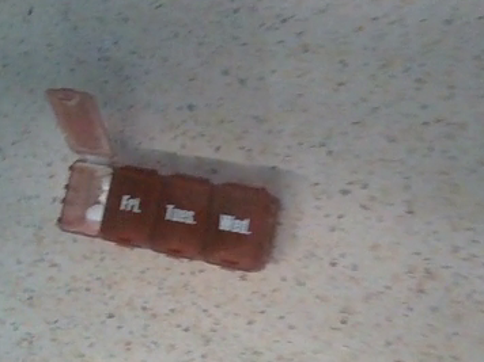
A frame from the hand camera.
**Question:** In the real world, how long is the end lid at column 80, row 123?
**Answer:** About 3.9 centimetres.

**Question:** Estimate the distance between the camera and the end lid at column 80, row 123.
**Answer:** About 25.7 centimetres.

